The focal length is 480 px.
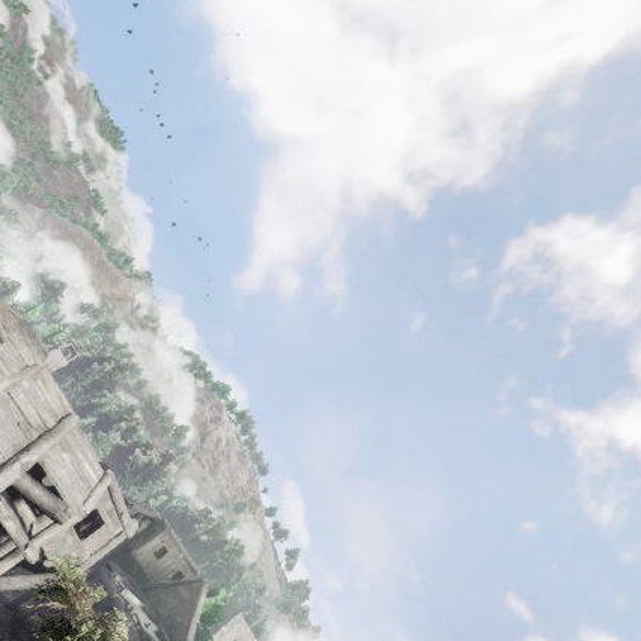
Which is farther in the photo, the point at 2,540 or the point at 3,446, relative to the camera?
the point at 2,540

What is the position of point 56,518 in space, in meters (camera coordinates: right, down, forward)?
(-8.12, 6.05, 13.25)

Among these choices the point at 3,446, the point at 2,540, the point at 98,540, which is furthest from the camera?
the point at 98,540

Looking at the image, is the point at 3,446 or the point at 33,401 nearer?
the point at 3,446

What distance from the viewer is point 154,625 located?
2056 cm

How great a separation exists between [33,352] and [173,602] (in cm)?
1609

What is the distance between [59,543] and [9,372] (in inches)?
250

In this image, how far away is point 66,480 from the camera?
1377cm

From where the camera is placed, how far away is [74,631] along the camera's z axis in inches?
306

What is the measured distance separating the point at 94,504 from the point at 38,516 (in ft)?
7.95

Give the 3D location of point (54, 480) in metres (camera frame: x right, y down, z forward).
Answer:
(-8.06, 4.84, 13.20)

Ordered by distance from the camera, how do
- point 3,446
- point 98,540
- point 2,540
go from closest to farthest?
point 3,446
point 2,540
point 98,540

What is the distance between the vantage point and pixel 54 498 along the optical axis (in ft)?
43.9

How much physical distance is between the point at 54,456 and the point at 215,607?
30.6 m

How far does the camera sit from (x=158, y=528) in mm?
33710

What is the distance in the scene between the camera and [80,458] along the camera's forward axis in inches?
598

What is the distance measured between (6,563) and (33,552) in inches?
34.9

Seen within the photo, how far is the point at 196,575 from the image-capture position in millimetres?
33870

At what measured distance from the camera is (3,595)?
2545cm

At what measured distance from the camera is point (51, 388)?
615 inches

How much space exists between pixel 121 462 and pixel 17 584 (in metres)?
65.4

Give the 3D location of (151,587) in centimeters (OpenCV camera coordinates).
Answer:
(-1007, 1569, 2557)
